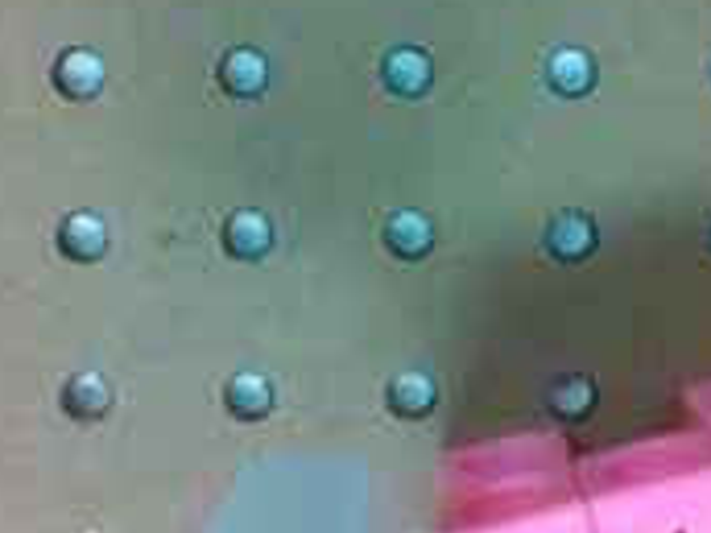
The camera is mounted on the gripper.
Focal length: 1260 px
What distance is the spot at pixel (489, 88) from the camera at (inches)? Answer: 7.5in
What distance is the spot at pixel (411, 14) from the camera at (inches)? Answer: 7.5in
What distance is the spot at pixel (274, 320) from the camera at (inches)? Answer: 7.8in
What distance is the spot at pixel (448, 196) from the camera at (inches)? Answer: 7.6in
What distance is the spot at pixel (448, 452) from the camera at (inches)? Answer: 7.8in
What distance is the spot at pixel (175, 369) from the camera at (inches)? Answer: 7.9in
